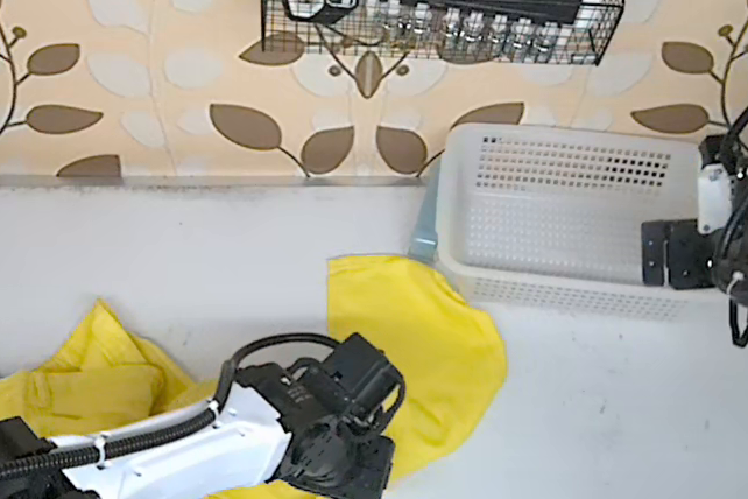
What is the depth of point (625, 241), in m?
1.164
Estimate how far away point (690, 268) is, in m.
0.835
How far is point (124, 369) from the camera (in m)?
0.983
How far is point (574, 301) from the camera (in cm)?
104.0
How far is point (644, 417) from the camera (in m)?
1.000
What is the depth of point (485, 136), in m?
1.159
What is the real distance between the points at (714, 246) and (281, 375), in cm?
42.7
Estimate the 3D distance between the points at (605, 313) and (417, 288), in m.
0.232
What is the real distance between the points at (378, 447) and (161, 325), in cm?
40.3
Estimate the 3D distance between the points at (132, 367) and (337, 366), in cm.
36.5
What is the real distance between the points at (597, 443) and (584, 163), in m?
0.390
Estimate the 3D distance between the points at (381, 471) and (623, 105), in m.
0.663
